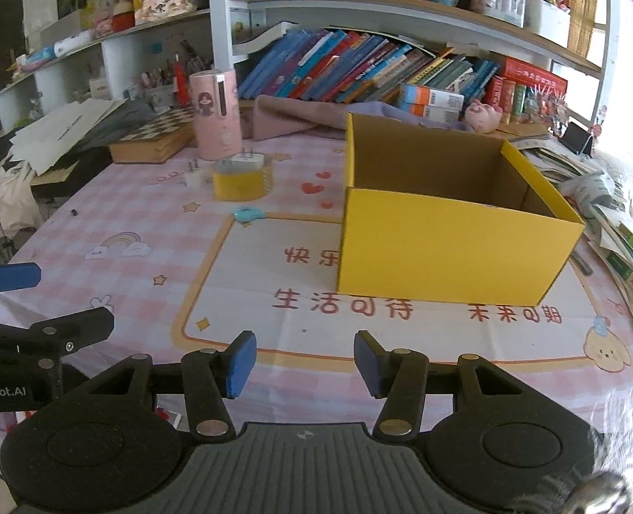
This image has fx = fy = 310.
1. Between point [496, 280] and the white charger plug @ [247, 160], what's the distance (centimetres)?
~34.9 cm
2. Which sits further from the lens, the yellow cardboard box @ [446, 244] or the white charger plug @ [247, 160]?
The white charger plug
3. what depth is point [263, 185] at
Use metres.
~0.426 m
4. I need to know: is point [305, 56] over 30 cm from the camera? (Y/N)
Y
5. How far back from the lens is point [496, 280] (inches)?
~10.7 in
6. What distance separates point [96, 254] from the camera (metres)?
~0.336 m
